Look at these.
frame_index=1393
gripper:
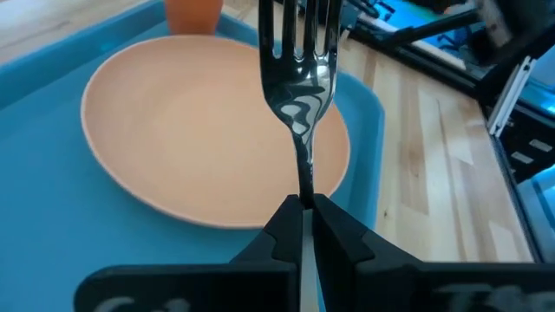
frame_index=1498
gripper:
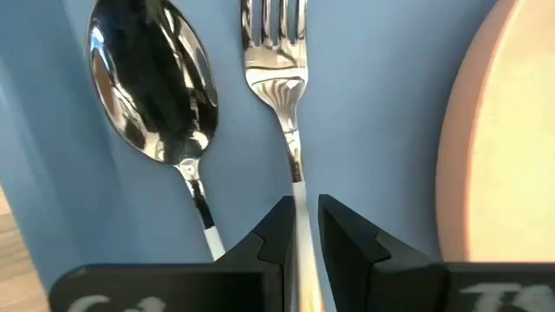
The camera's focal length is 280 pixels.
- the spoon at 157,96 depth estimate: 0.091 meters
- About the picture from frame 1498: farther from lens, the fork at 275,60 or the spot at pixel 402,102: the spot at pixel 402,102
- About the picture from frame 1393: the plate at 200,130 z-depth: 0.293 meters
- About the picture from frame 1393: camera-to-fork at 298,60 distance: 0.093 meters
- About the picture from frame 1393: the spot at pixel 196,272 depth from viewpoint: 0.035 meters
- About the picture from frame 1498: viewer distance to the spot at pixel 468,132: 0.104 meters
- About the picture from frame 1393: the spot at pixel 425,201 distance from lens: 0.343 meters
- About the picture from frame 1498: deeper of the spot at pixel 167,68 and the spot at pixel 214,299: the spot at pixel 167,68
